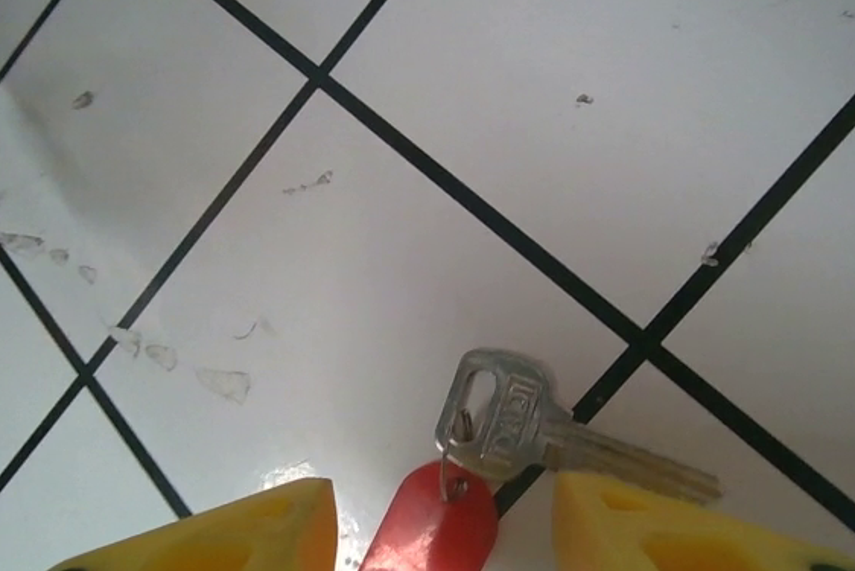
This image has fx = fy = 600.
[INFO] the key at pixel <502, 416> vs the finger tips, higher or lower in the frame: higher
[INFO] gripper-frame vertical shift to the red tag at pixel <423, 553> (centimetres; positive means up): -3
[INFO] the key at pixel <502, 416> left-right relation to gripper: right
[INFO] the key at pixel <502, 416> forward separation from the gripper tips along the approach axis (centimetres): 3
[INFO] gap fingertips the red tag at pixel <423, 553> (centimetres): 3
